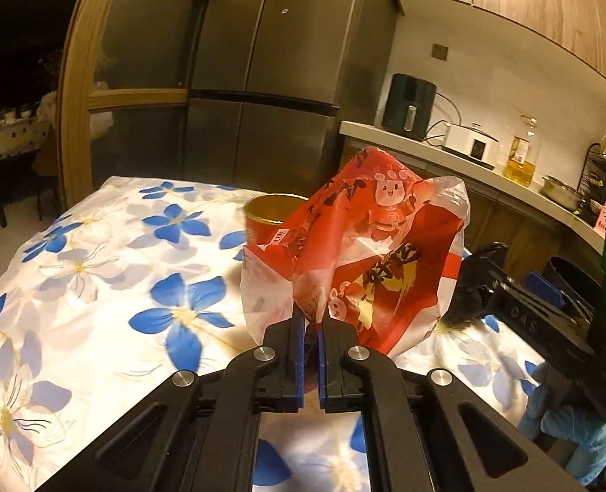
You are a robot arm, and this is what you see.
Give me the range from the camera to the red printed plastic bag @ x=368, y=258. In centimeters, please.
12.0 cm
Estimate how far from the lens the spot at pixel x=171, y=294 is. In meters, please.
0.220 m
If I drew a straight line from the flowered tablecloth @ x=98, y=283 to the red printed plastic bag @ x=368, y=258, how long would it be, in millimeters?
242 mm
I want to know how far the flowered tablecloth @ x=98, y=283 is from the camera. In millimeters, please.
197 mm
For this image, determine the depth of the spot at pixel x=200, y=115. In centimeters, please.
101.3 cm
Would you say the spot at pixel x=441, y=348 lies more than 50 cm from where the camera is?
no
